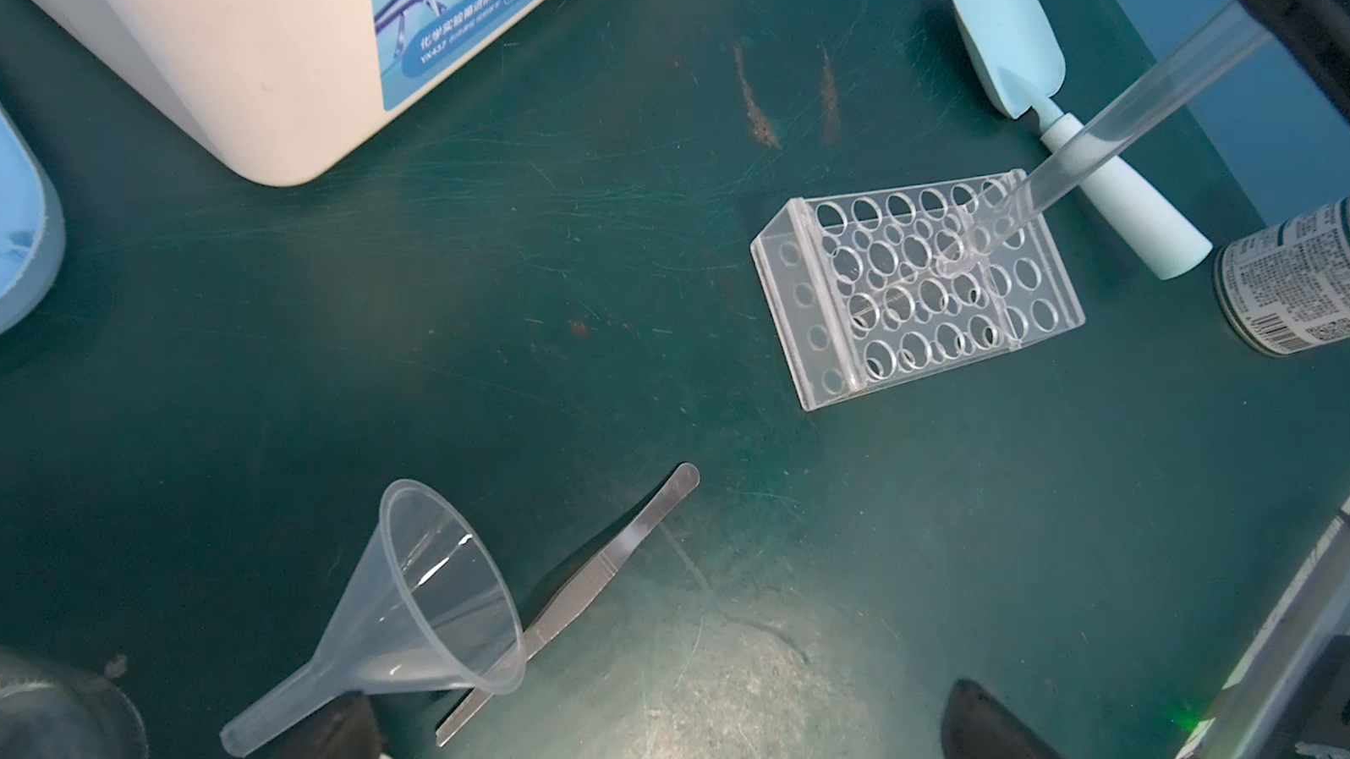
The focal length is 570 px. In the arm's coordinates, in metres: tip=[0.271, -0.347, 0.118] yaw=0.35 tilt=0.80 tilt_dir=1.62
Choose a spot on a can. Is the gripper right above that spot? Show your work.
Can: at (1317, 256)
Spot straight below the gripper: (557, 628)
Gap right in the picture ~ 0.393 m
Gap up in the picture ~ 0.163 m
Picture right, in the arm's axes = (cos(yaw), sin(yaw)) = (cos(0.35), sin(0.35)) = (0.939, 0.343)
Picture up, in the arm's axes = (-sin(yaw), cos(yaw)) = (-0.343, 0.939)
Move = gap right * picture right + gap up * picture up = 0.393 * (0.939, 0.343) + 0.163 * (-0.343, 0.939) = (0.313, 0.288) m
Target = tip + move = (0.271, -0.347) + (0.313, 0.288) = (0.584, -0.059) m
Distance to move = sqrt(0.313**2 + 0.288**2) = 0.425 m
Lined up (within 0.02 m)? 0.425 >= 0.02, so no
